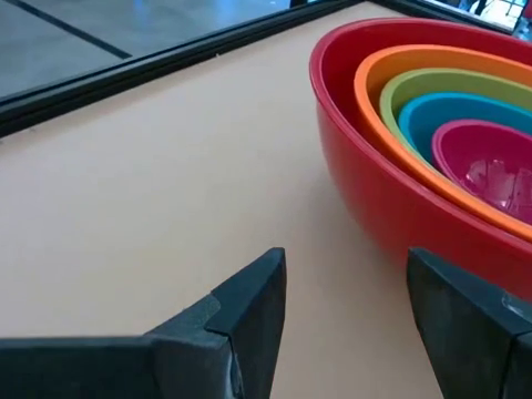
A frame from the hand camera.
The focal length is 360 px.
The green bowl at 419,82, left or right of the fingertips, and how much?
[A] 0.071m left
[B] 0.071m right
B
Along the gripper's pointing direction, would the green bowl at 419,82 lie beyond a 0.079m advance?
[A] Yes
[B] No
A
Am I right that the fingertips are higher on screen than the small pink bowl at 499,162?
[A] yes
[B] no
B
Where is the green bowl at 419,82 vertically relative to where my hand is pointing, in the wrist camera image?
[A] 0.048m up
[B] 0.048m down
A
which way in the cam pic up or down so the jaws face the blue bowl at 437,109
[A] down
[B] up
B
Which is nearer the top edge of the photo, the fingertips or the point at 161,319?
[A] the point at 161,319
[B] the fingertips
B
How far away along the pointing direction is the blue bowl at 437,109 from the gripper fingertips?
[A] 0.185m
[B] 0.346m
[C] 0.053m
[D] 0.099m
A
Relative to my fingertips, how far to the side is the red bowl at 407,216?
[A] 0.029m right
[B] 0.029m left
A
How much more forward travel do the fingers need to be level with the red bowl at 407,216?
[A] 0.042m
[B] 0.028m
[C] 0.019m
A
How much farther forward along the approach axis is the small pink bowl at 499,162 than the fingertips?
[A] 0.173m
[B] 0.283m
A
